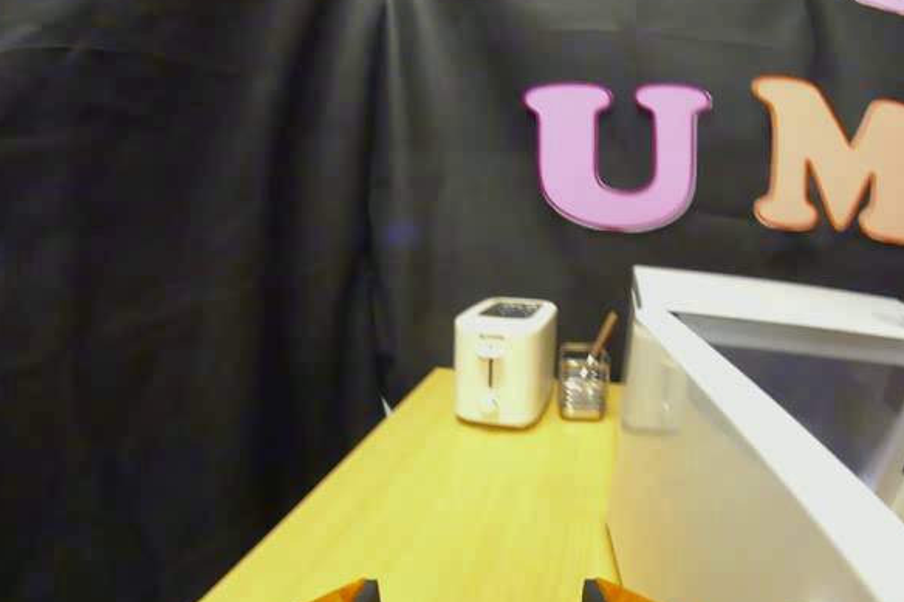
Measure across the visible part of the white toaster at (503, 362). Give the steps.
Actual size ≈ 13.0 cm
Edge pixels: (453, 360), (552, 364)
Size in the image = √((552 - 453)² + (364 - 360)²) = 99 px
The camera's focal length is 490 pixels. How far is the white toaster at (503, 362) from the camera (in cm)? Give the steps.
Depth = focal length × actual size / size in the image = 490 × 13.0 / 99 = 64.3 cm
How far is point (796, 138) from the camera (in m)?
0.593
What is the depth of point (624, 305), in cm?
79.9
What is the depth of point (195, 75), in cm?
43.3
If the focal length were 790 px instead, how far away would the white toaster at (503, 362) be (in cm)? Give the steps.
Depth = focal length × actual size / size in the image = 790 × 13.0 / 99 = 103.7 cm
